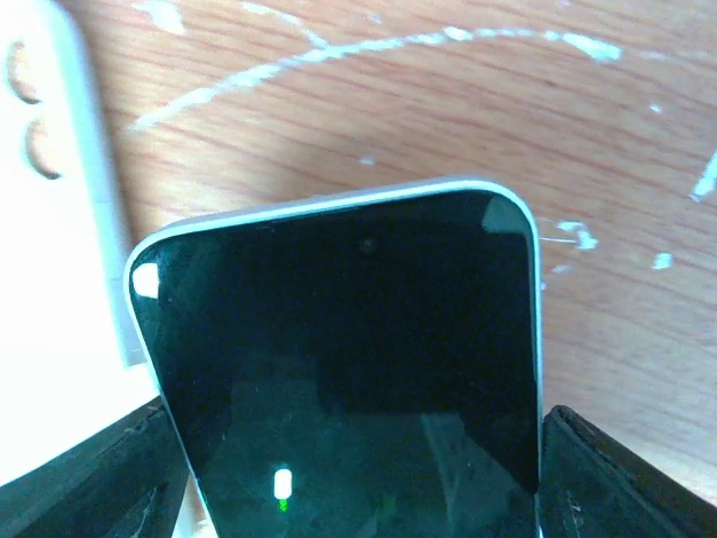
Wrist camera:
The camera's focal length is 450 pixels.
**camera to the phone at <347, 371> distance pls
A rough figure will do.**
Around 0.08 m.

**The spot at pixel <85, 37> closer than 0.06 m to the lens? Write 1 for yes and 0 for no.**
0

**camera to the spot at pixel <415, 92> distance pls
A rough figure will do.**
Around 0.09 m.

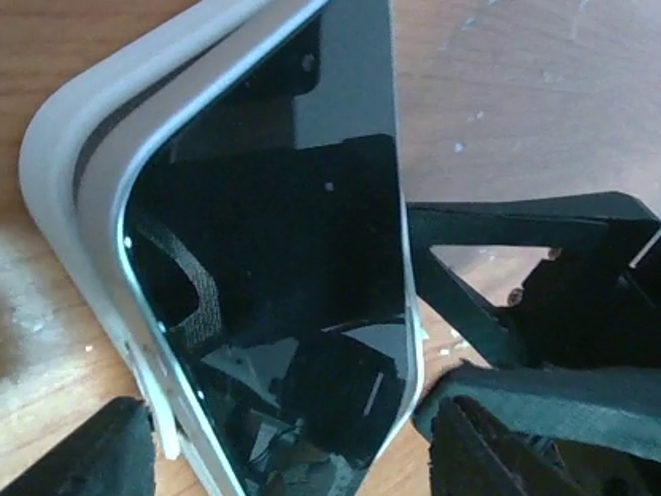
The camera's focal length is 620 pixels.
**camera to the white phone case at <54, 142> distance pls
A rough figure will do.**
Around 0.08 m.

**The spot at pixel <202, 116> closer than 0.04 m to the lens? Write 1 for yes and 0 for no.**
0

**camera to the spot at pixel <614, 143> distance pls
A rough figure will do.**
Around 0.38 m.

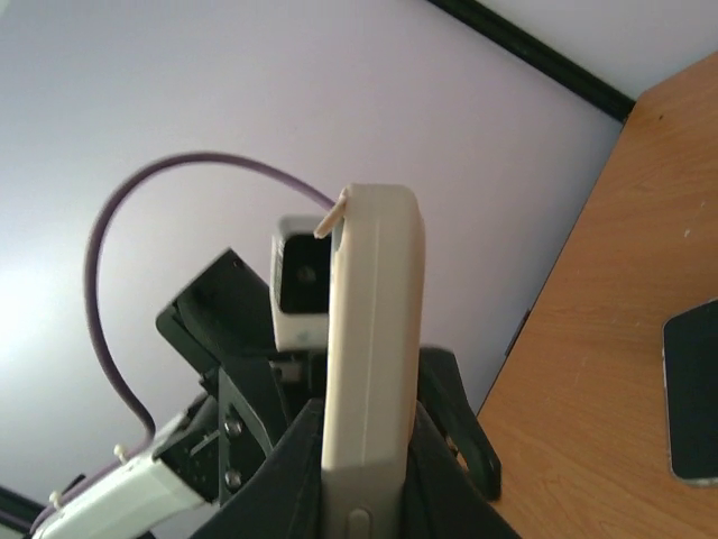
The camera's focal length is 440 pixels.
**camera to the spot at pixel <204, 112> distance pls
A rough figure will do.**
Around 0.69 m.

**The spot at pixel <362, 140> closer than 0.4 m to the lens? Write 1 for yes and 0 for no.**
0

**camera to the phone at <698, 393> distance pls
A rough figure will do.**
Around 0.34 m.

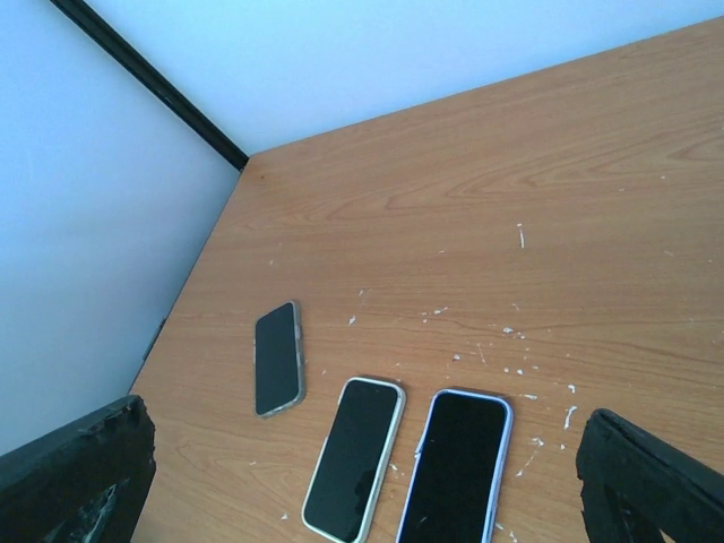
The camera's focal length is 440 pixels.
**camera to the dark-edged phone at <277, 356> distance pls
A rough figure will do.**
Around 0.57 m.

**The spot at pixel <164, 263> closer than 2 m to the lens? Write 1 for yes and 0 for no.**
1

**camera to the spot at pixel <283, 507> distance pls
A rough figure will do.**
Around 0.46 m.

